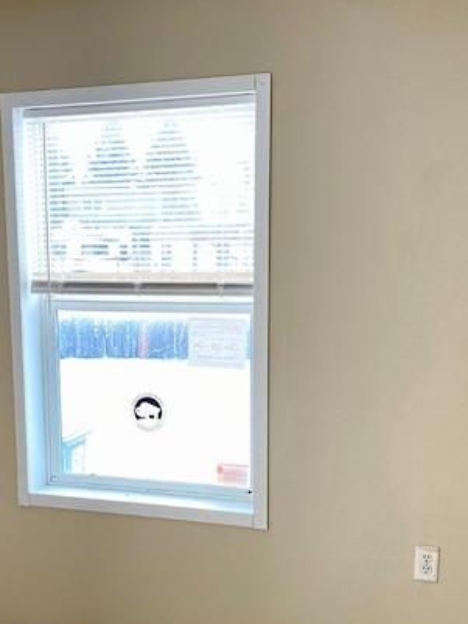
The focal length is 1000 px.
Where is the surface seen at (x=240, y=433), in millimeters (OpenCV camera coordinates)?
(22, 430, 3513)

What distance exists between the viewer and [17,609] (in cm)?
376

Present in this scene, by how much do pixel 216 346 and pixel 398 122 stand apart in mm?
943

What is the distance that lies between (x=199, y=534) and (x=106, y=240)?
1.10 m

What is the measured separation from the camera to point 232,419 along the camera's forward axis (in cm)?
352

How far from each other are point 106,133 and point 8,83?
0.41m

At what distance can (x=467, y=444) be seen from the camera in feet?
10.4

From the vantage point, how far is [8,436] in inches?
147

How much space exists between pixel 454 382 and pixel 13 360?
1.61 metres

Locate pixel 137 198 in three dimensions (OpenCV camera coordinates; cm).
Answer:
(-34, -39, 356)

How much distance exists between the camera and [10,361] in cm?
371

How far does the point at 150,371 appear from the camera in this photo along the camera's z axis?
11.9ft

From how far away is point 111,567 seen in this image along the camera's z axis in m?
3.61

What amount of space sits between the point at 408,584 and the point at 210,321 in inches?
43.8

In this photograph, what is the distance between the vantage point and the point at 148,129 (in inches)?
139

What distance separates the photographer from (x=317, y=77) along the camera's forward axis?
10.8 ft

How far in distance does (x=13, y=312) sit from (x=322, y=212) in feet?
3.97

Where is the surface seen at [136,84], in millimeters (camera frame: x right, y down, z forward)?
(-335, -758, 3479)
